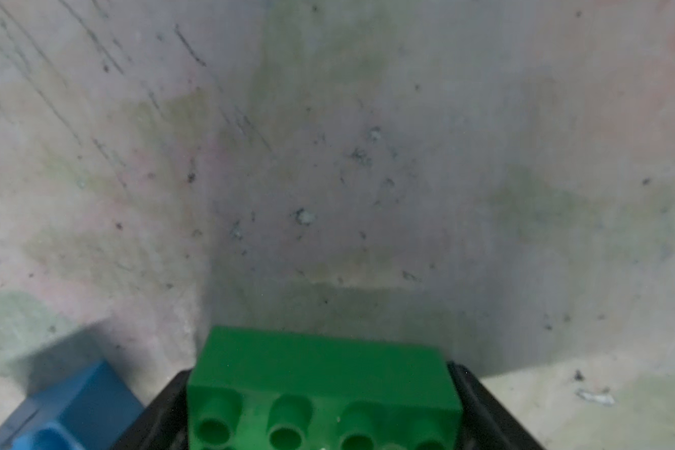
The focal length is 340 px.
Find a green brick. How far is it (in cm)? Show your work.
Position in the image: (304, 407)
Endpoints: (188, 403), (459, 403)
Size in the image = 459 - 188 = 271 px
Real size ~ 6.2 cm
Distance = focal length * real size / size in the image = 340 * 6.2 / 271 = 7.8 cm
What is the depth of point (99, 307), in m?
0.100
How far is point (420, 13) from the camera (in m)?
0.075
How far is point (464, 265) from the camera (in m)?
0.091
